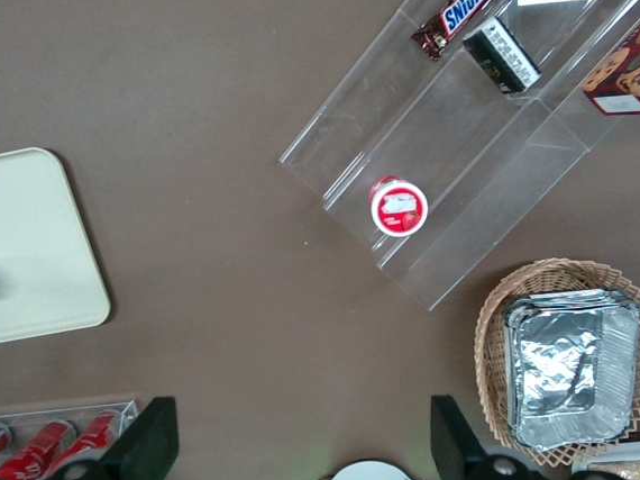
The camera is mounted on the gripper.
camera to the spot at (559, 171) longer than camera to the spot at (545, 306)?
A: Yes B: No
B
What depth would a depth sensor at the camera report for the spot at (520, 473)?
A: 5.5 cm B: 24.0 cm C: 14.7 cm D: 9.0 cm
D
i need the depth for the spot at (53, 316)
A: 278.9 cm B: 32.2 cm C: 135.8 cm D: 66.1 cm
D
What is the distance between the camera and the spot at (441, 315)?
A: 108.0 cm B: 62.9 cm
B
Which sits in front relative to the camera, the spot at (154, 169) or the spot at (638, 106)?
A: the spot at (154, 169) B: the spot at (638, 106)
B
